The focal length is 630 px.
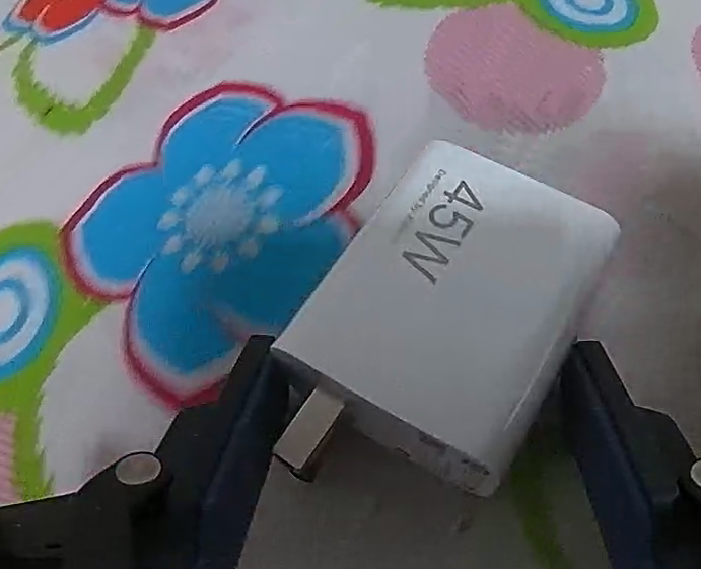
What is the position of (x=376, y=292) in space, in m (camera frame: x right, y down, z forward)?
(0.005, 0.001, 0.111)

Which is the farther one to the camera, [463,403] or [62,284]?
[62,284]

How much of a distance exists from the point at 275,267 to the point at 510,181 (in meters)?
0.06

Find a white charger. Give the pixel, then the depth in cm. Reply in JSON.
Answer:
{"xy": [465, 292], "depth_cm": 10.8}

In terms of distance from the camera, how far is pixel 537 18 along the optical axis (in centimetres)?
17.7

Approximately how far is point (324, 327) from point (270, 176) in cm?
6.2

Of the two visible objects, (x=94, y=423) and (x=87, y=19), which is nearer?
(x=94, y=423)

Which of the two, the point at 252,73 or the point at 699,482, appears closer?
the point at 699,482

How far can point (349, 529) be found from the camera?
0.12 metres

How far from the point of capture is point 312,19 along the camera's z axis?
0.19m

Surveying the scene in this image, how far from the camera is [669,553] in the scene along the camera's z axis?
64 millimetres

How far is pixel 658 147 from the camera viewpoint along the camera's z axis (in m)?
0.15

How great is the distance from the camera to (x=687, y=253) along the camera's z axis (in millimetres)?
133

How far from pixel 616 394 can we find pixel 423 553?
0.156 ft

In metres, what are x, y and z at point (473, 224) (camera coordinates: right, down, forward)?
(0.023, -0.011, 0.115)

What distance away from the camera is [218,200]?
15.6 centimetres

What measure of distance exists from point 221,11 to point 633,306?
160 mm

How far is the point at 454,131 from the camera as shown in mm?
158

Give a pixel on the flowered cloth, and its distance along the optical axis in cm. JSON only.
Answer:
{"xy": [310, 9], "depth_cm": 19.0}
